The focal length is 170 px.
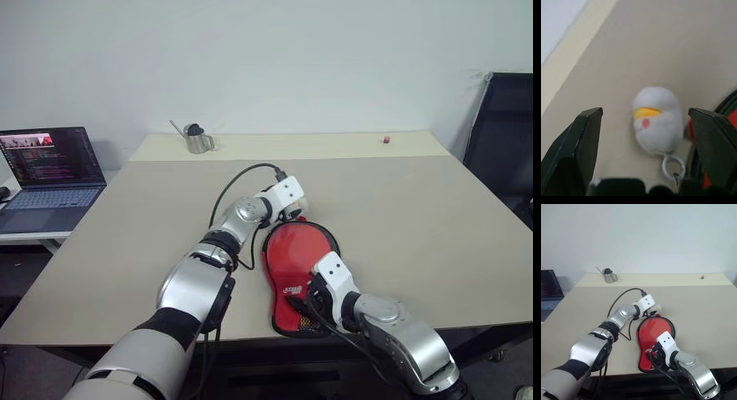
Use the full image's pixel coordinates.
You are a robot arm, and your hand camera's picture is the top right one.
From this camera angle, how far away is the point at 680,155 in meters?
0.161

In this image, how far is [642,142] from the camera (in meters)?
0.152

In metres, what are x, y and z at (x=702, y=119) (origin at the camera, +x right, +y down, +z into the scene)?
(0.035, 0.012, 0.092)

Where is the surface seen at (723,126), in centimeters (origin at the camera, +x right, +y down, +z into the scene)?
(3.7, 1.3, 7.3)

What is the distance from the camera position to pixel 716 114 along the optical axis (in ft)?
0.271

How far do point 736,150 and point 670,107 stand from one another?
8.8 cm

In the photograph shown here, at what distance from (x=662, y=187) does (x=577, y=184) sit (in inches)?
1.31

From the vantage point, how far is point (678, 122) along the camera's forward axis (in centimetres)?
14.9

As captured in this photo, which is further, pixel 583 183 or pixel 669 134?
pixel 669 134

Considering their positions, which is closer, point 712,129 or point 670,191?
point 670,191

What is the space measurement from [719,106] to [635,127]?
0.274ft

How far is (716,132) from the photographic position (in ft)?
0.247

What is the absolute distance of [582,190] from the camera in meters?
0.065

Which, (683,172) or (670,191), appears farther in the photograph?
(683,172)

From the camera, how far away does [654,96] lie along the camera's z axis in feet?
0.501

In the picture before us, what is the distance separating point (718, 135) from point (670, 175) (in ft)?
0.330

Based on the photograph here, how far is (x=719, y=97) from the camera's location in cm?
16.6
